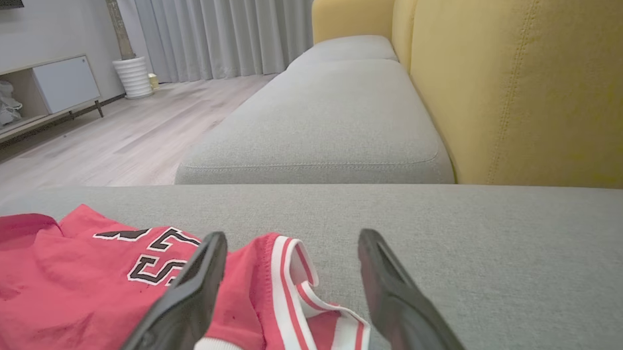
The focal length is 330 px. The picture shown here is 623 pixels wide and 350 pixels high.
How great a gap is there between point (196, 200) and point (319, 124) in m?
0.36

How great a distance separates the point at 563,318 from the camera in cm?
22.2

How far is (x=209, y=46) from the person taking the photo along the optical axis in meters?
3.87

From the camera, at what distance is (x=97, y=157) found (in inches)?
71.81

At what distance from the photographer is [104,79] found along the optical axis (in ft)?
10.49

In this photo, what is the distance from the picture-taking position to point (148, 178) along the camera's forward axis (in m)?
1.47

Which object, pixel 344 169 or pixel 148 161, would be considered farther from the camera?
pixel 148 161

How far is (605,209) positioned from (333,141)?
41.4cm

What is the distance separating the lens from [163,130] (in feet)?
7.19

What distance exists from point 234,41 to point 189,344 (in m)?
4.14

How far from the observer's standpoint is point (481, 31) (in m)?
0.57

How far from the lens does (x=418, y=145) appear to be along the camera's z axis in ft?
2.10

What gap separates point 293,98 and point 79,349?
81.0 centimetres

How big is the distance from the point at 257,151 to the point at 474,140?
39.0 cm

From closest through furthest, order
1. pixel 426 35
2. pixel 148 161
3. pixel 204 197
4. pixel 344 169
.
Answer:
pixel 204 197, pixel 344 169, pixel 426 35, pixel 148 161

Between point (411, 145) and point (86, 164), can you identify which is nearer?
point (411, 145)

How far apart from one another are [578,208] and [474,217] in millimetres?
114

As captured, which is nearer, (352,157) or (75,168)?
(352,157)

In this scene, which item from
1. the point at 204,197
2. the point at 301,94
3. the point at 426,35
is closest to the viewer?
the point at 204,197

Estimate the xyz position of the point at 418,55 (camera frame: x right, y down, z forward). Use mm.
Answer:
(376, -421, 1238)

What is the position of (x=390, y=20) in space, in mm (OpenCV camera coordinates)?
(589, -1153, 2641)

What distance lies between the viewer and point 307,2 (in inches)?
140.44

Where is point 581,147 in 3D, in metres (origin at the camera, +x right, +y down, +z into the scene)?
(0.375, -0.037, 0.477)
